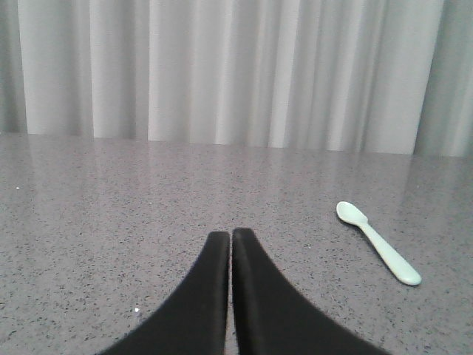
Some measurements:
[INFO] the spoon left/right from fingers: 163 mm to the right.
